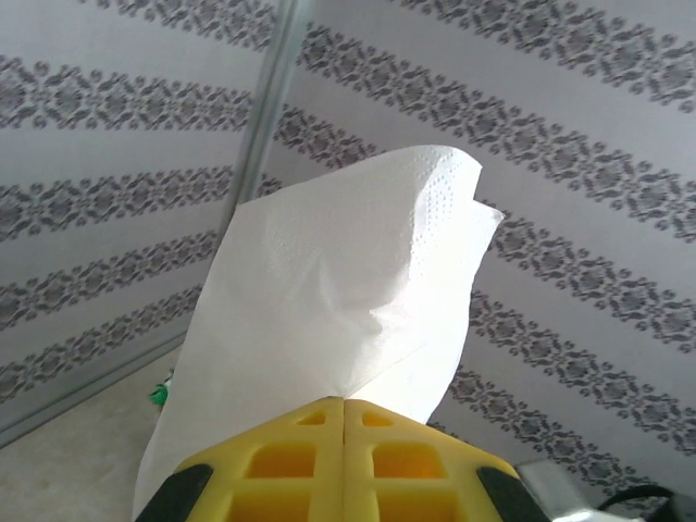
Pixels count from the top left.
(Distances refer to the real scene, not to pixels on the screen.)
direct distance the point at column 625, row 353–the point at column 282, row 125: 0.66 m
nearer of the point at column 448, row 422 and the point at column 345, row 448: the point at column 345, row 448
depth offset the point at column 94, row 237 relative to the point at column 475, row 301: -0.10 m
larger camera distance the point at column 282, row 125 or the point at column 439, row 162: the point at column 282, row 125
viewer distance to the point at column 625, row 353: 0.62 m
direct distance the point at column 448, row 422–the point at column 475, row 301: 0.24 m
